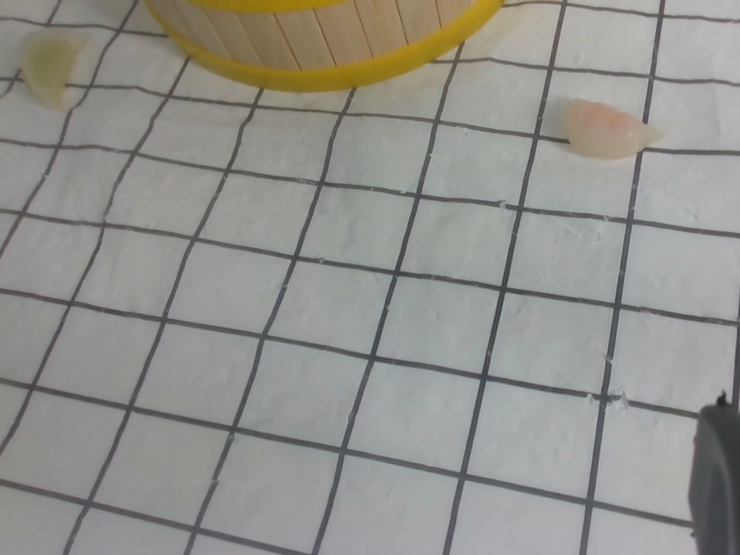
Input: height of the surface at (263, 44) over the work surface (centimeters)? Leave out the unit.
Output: 3.0
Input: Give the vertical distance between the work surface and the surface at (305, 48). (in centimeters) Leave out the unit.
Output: 2.8
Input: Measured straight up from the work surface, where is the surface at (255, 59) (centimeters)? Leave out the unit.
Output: 1.9
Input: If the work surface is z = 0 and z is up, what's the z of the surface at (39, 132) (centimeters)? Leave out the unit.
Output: 0.0
